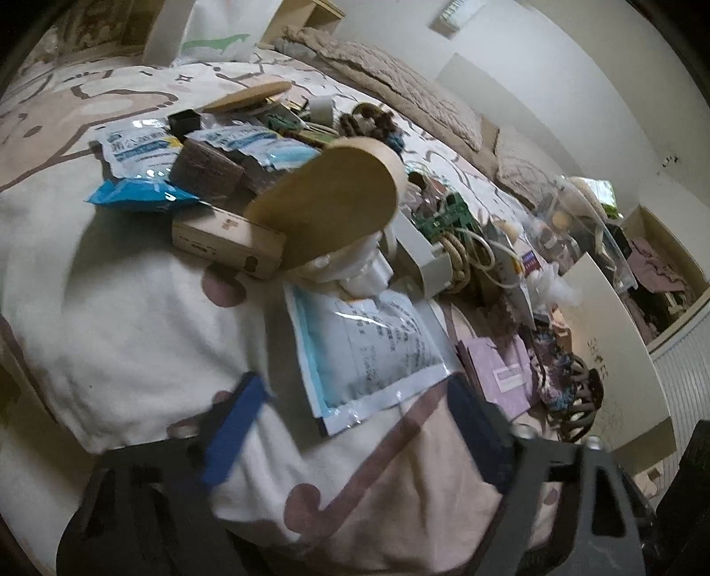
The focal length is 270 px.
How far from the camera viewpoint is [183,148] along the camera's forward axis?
4.27 inches

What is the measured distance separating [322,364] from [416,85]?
1034mm

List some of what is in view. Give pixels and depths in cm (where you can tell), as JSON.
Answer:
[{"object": "bed", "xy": [112, 310]}, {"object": "mask packet", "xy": [363, 349], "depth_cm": 12.2}, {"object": "wooden disc", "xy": [328, 203], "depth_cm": 11.1}, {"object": "beige case", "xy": [226, 239], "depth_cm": 10.9}]

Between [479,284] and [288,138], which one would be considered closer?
[288,138]

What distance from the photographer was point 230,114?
0.198 meters

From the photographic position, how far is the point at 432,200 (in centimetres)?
23.3

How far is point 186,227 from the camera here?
0.336 feet

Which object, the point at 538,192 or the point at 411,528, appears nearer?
the point at 411,528

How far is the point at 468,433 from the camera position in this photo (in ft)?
0.283

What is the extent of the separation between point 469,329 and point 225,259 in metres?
0.175

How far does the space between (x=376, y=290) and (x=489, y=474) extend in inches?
4.28

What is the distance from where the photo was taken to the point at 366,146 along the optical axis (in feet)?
0.307

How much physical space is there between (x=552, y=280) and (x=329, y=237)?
256 millimetres

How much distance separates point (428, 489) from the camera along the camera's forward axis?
0.110 metres

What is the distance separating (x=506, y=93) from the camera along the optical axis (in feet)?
2.788

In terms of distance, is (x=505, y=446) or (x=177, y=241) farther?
(x=177, y=241)

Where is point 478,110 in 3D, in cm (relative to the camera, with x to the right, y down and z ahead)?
(60.8, -93.2, 96.2)

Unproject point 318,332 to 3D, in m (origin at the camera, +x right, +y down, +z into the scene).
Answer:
(-0.014, 0.012, 0.117)
